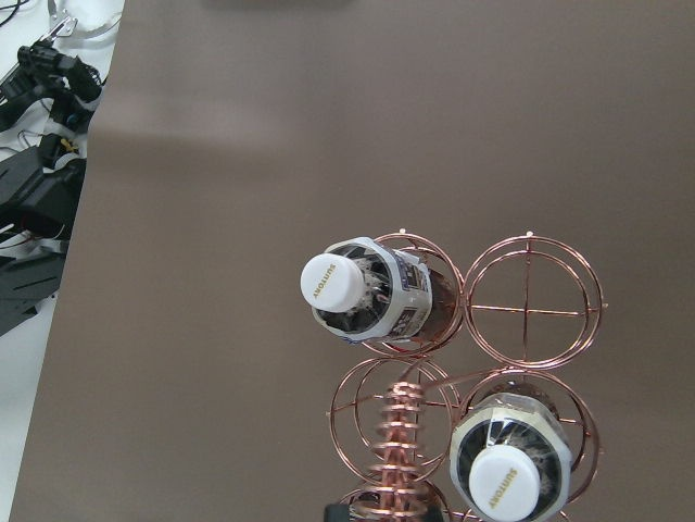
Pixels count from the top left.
1. Am I right that the point at (24,437) is closer to the camera than the point at (88,425), or not?
no
2. What's the distance from my viewpoint to the point at (41,481), in meters? Answer in a sentence.
The point at (41,481) appears at a camera distance of 0.635 m.
3. Depth to the point at (414,259), please. Answer in meters. Answer in a sentence.
In this image, the depth of the point at (414,259) is roughly 0.353 m.
4. Can you tell how far the point at (9,140) is from the camera, in meters? Answer in a sentence.
Relative to the camera, the point at (9,140) sits at a depth of 0.811 m.
5. How far off is the point at (9,140) from the point at (358,404), in meters? Answer in a sentence.
The vector from the point at (358,404) to the point at (9,140) has a length of 0.707 m.
6. So how far away from us is the point at (141,197) in this picture, in meters? Answer in a sentence.
The image puts the point at (141,197) at a depth of 0.641 m.
